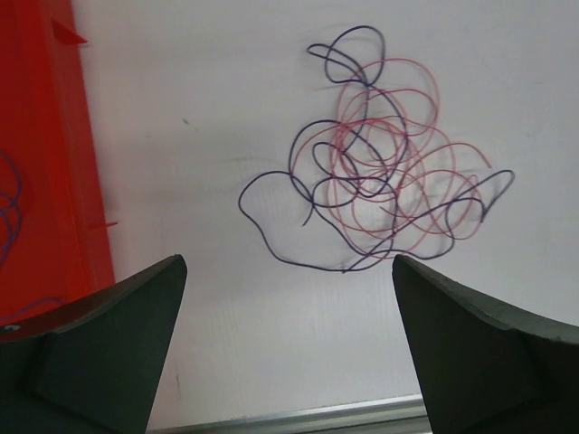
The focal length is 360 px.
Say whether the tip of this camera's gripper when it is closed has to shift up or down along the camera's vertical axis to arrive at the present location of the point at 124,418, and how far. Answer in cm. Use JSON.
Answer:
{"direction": "down", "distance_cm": 3.6}

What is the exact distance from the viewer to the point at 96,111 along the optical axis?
295 millimetres

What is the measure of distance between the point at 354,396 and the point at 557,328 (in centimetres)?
29.2

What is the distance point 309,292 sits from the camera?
316 mm

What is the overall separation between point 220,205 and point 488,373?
0.834 feet

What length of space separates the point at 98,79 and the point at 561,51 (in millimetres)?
385

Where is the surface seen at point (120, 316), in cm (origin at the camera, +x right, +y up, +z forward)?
(-4.3, -2.4, 9.6)

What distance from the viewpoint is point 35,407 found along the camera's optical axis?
0.067m

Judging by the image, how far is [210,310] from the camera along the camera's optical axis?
319mm

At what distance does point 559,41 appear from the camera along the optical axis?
0.281m

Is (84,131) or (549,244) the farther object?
(549,244)

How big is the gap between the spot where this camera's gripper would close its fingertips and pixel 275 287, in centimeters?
17.0

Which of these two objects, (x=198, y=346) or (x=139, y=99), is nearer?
(x=139, y=99)

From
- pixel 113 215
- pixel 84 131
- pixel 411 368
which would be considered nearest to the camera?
pixel 84 131

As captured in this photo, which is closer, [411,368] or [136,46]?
[136,46]

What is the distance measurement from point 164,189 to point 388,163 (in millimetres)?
193

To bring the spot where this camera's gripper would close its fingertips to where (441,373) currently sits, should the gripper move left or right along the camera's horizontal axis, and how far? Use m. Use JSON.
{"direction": "right", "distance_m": 0.049}

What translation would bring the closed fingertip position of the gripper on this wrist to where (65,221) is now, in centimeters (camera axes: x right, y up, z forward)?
(-13.7, 2.1, 8.2)

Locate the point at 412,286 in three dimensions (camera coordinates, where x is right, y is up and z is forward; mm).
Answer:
(48, -21, 126)

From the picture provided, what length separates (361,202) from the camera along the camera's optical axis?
305 millimetres

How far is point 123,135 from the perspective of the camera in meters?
0.299

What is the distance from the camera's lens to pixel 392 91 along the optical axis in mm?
292

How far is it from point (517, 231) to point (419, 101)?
0.145 m

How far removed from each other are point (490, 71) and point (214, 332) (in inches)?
12.96

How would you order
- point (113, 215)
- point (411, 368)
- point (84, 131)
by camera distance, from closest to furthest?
point (84, 131) < point (113, 215) < point (411, 368)

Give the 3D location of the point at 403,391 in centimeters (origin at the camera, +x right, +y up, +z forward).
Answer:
(11.6, -15.3, 32.9)

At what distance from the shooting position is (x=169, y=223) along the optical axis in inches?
12.11
